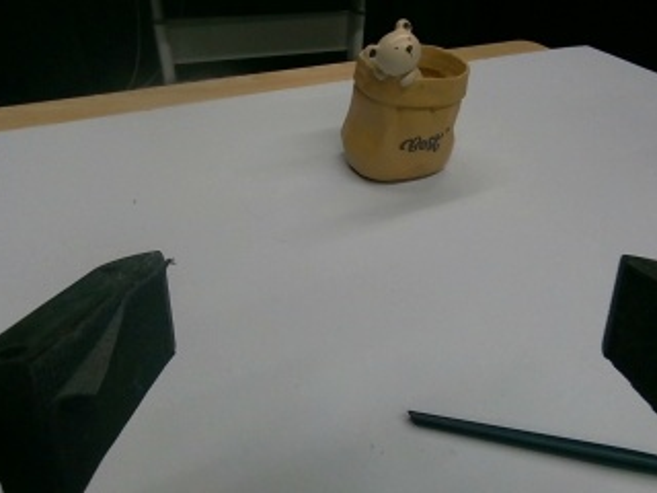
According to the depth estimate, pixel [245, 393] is 0.196 m from the camera.
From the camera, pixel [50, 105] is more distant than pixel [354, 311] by 0.205 m.
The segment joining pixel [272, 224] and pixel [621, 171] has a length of 0.291 m.
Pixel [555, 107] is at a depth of 0.449 m.
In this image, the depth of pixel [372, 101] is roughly 0.293 m.
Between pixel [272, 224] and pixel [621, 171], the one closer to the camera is pixel [272, 224].
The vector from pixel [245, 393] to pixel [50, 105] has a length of 0.392 m.
